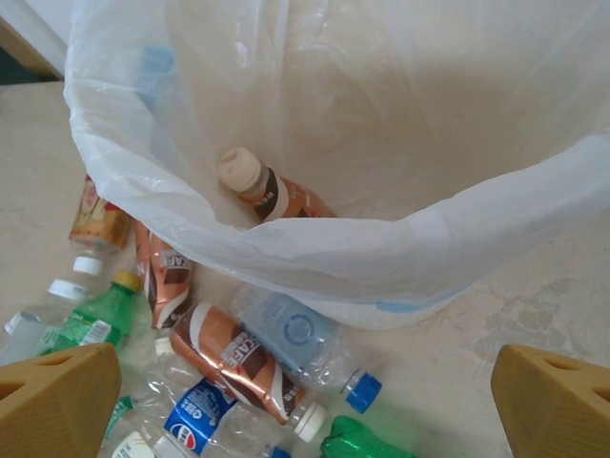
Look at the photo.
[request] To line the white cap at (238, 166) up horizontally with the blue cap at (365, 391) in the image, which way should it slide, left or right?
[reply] right
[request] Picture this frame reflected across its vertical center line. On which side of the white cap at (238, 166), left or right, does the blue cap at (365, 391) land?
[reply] left
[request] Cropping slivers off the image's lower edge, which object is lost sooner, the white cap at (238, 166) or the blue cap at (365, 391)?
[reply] the blue cap
